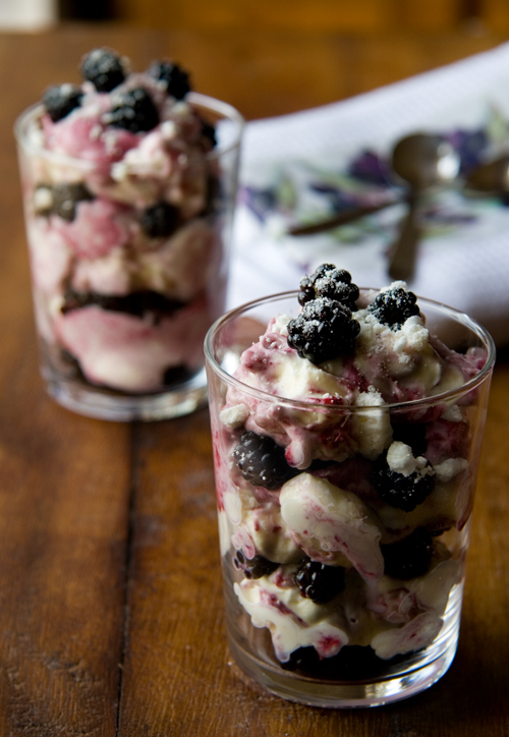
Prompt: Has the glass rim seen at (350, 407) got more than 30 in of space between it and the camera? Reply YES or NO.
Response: NO.

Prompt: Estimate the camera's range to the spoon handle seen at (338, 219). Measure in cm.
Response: Along the camera's viewing axis, the spoon handle seen at (338, 219) is 67.5 cm out.

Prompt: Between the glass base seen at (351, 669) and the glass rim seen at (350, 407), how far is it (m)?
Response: The distance separating the glass rim seen at (350, 407) and the glass base seen at (351, 669) is roughly 0.085 m.

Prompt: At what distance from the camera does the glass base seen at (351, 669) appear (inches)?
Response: The z-distance from the camera to the glass base seen at (351, 669) is 16.4 in.

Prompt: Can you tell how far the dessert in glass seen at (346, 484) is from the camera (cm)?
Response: The dessert in glass seen at (346, 484) appears at a camera distance of 39.3 cm.

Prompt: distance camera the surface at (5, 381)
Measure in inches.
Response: The estimated depth of the surface at (5, 381) from the camera is 23.6 in.

